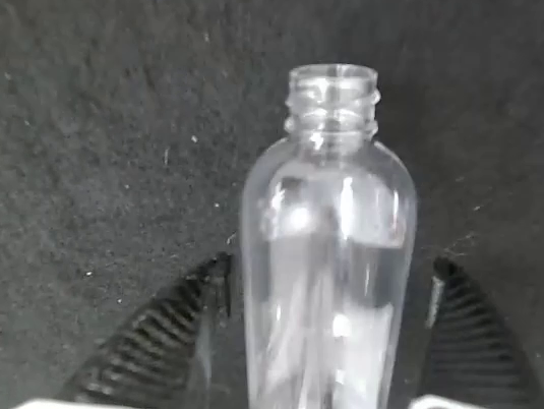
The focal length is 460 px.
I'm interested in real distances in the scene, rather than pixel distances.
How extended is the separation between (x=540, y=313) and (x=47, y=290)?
0.154m

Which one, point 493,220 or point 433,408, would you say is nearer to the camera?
point 433,408

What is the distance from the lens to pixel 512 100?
110 millimetres

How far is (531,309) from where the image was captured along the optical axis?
0.449ft

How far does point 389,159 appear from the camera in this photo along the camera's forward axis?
11.2 cm

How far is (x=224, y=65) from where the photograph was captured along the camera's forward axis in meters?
0.113

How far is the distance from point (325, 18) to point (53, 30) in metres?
0.065

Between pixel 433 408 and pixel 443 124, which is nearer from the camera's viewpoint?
pixel 433 408

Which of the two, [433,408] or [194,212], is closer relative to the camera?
[433,408]

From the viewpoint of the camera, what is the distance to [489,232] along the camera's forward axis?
12.7 centimetres

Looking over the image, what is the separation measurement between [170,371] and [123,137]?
2.50 inches

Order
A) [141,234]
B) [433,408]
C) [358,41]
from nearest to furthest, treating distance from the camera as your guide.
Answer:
[433,408]
[358,41]
[141,234]

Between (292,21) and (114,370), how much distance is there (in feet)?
0.276

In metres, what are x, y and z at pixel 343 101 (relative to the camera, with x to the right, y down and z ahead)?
(0.016, -0.023, 0.104)

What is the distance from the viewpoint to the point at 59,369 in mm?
169

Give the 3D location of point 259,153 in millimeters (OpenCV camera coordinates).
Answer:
(-3, -14, 122)

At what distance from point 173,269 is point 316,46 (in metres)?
0.078

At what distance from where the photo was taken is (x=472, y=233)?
12.7cm

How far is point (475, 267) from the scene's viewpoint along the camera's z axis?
0.434 feet

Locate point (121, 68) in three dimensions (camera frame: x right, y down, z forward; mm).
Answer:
(-37, -34, 116)

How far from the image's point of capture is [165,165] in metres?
0.127

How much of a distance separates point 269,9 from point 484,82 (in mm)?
53

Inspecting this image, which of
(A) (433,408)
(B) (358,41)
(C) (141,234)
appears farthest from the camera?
(C) (141,234)
